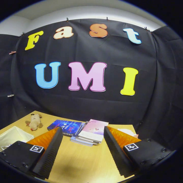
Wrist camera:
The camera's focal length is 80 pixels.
Q1. Find the depth of pixel (120, 152).
A. 17 mm
B. 63 mm
C. 33 mm
A1. B

Q2. camera distance: the small plush toy at (34, 122) less than pixel (74, 107)?
A. No
B. Yes
A2. B

Q3. Find the depth of pixel (100, 120).
A. 1594 mm
B. 2985 mm
C. 851 mm
A3. C

Q4. If I'm looking through this camera, how far away is pixel (94, 105)?
A. 3567 mm
B. 825 mm
C. 1716 mm
A4. B

Q5. Tell me how far it is between pixel (120, 152) and the small plush toy at (34, 122).
A. 1645 mm
B. 782 mm
C. 7269 mm
D. 3458 mm
A5. B

